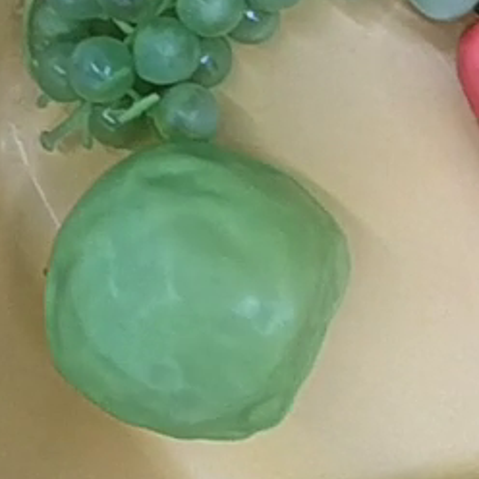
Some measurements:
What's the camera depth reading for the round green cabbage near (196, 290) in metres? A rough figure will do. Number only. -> 0.13
